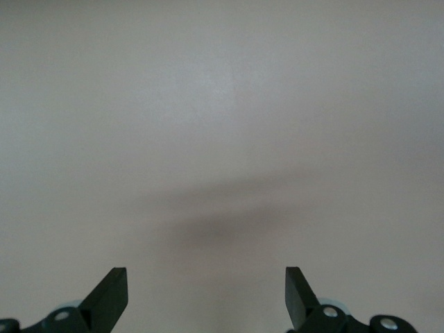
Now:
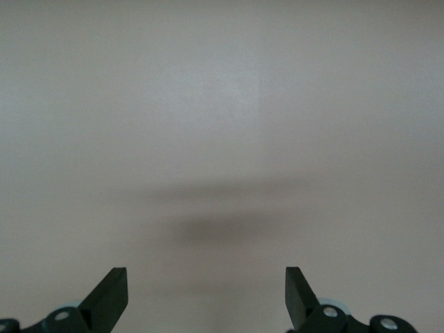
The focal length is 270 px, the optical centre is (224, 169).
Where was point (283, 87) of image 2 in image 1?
[255, 71]
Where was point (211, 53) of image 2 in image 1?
[179, 46]
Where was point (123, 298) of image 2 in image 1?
on the gripper
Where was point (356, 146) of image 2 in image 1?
[337, 122]
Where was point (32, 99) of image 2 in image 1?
[8, 113]
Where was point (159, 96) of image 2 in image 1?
[132, 95]
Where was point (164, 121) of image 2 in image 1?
[141, 119]
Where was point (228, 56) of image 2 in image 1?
[197, 47]
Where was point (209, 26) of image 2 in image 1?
[174, 19]
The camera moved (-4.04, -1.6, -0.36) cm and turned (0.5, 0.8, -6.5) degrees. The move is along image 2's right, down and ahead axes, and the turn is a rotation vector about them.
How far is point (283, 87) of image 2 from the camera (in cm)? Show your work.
In image 1: (255, 71)
Lens distortion: small
Without the rotation = (255, 71) rotated by (-0.5, -0.8, 6.5) degrees = (262, 78)
Disparity in x = 262 − 283 = -21 px
Pixels from centre = 262 − 224 = 38 px
Depth = (focal length × move right − pixels from centre × move ahead) ÷ disparity = (270 × (-4.04) − 38 × (-0.36)) ÷ (-21) = (-1090.8 − (-13.68)) ÷ (-21) = -1077.12 ÷ (-21) = 51.3 cm
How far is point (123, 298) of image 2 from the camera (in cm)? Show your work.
In image 1: it moves with the camera, so can't triangulate
Depth by eye ≈ 14.6 cm
